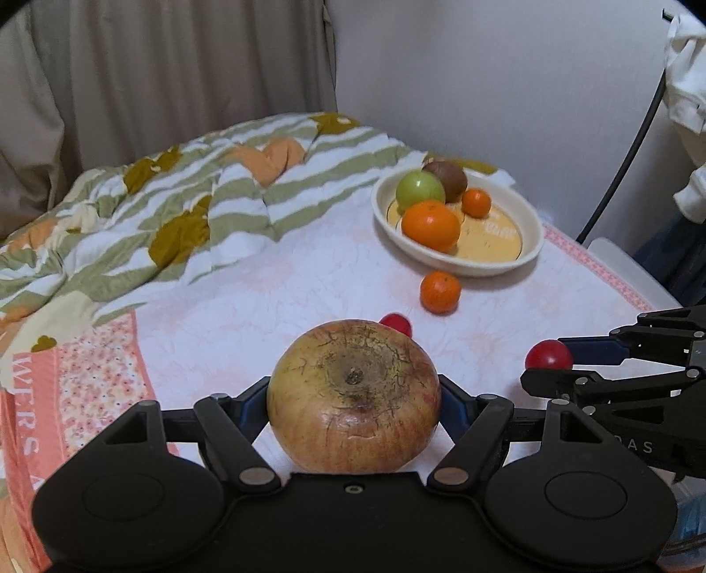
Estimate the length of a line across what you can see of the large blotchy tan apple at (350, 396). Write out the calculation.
Real size ≈ 6.5 cm
Endpoints: (267, 396), (440, 396)
Size in the image = 440 - 267 = 173 px
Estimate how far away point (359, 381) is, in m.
0.113
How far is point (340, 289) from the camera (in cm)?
30.0
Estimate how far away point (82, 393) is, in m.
0.219
